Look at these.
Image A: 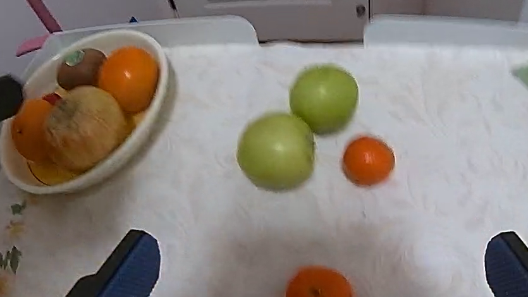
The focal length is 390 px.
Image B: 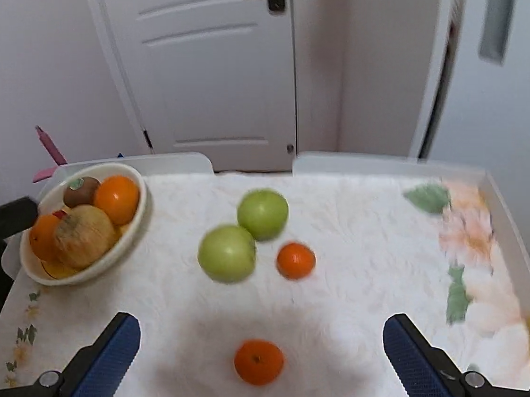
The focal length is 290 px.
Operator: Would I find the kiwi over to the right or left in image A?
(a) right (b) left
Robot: b
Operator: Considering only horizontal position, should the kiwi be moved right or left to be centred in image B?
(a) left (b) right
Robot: b
